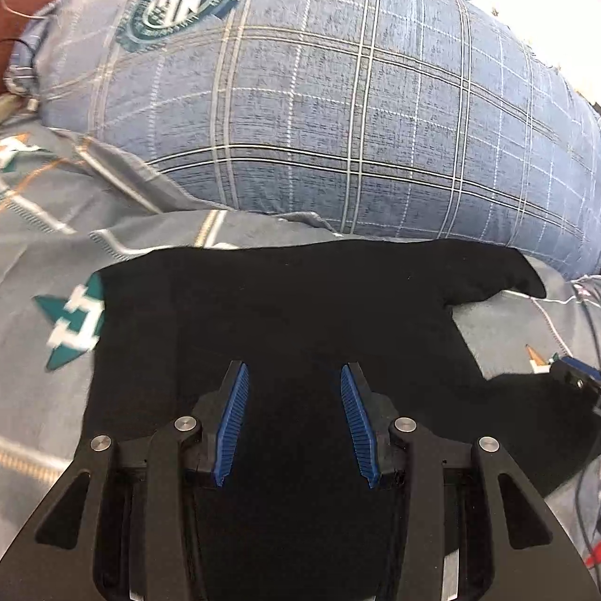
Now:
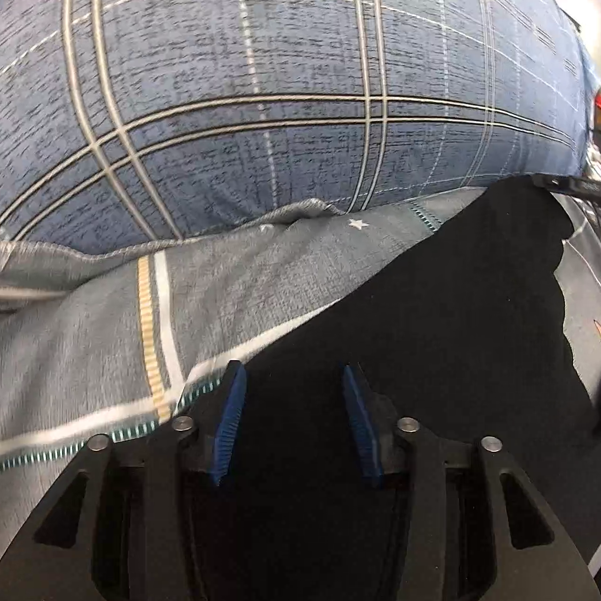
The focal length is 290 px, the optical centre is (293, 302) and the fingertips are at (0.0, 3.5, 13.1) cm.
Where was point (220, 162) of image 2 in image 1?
[266, 175]
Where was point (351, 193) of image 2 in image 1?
[340, 217]
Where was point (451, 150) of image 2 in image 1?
[418, 205]
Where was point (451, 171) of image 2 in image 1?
[423, 222]
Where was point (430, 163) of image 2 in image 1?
[400, 210]
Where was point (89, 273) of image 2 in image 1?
[186, 207]
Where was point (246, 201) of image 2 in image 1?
[275, 201]
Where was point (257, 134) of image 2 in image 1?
[285, 166]
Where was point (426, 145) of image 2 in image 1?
[394, 196]
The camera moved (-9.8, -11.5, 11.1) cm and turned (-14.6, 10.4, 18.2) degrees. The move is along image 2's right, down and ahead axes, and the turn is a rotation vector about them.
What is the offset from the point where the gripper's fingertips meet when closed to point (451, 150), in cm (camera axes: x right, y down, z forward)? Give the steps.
Same point in image 1: (418, 205)
Lens distortion: too large to triangulate
Depth ≈ 20.6 cm
Right of the camera ≈ 14.2 cm
Down from the camera ≈ -13.6 cm
From the fingertips = (right, down, depth) - fingertips = (14.2, -13.6, 20.6) - (0.0, 3.5, 13.1) = (14.2, -17.1, 7.5) cm
Between the fingers? no
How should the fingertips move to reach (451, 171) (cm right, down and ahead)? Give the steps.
Same point in image 1: (423, 222)
Lens distortion: too large to triangulate
Depth ≈ 22.8 cm
Right of the camera ≈ 15.3 cm
Down from the camera ≈ -12.7 cm
From the fingertips = (right, down, depth) - fingertips = (15.3, -12.7, 22.8) - (0.0, 3.5, 13.1) = (15.3, -16.2, 9.7) cm
Between the fingers? no
